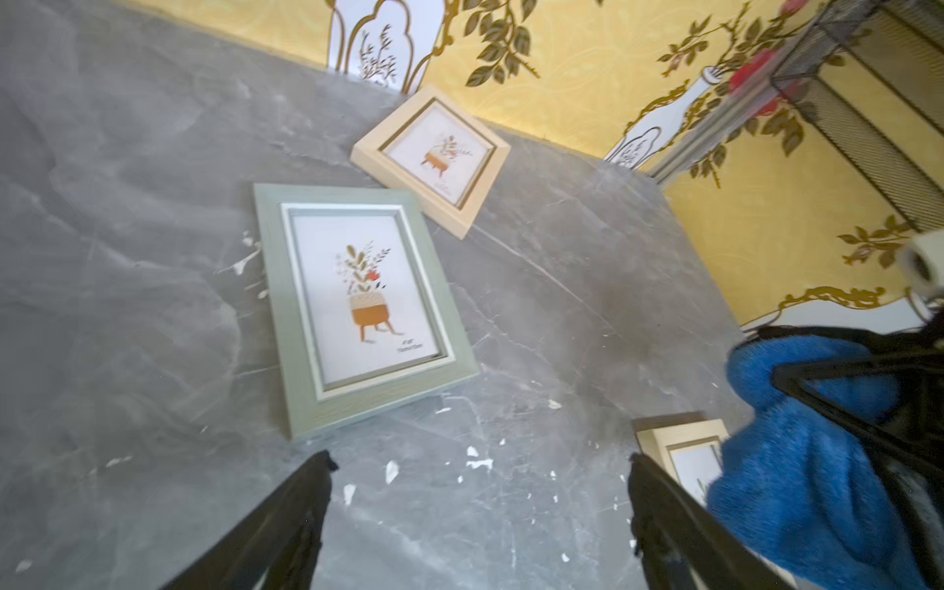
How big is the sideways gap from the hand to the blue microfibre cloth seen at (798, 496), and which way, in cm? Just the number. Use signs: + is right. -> +17.6
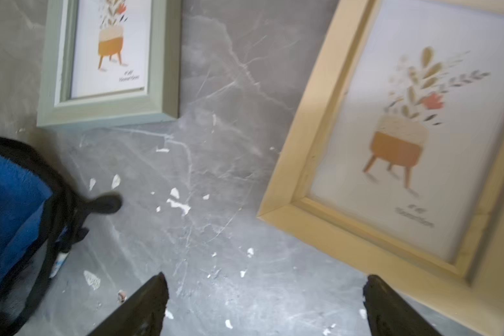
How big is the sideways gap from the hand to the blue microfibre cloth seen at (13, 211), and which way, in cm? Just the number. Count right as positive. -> -23.5
